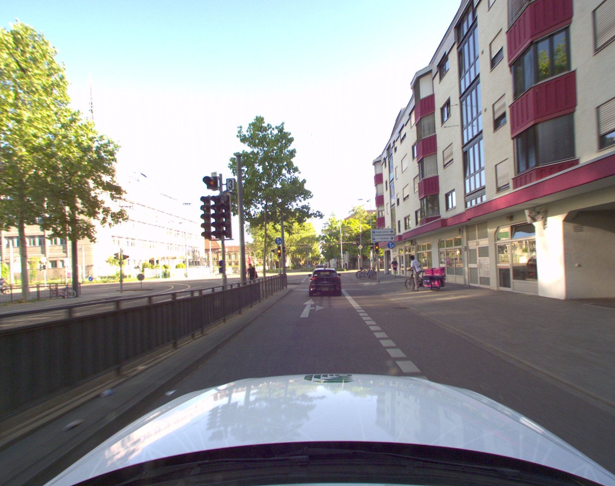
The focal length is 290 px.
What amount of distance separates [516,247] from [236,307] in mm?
13120

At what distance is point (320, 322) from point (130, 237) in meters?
80.6

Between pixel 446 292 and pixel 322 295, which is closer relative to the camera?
pixel 446 292

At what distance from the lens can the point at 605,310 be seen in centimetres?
715

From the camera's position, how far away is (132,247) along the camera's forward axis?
254ft

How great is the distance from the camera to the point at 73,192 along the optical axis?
58.0ft

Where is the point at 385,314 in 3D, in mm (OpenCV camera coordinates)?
(2457, 2197, 8935)

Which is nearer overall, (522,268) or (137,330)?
(137,330)

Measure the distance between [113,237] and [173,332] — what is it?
77749 mm

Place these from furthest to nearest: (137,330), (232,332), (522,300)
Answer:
1. (522,300)
2. (232,332)
3. (137,330)

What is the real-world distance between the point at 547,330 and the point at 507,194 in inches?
251

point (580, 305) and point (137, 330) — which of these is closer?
point (137, 330)

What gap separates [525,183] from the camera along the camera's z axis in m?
10.2

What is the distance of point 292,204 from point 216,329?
10.5 m

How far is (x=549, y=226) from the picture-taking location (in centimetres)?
1005

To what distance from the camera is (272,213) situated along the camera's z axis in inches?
676

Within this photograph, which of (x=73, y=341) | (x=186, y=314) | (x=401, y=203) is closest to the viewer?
(x=73, y=341)

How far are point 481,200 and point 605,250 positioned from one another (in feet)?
19.0

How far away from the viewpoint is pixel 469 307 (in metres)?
9.00

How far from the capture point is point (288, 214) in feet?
52.7

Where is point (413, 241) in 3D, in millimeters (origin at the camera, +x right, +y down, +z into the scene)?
(9469, -158, 25775)

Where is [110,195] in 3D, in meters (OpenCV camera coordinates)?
(-12.17, -2.84, 19.27)

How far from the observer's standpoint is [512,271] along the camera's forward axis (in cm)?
1222
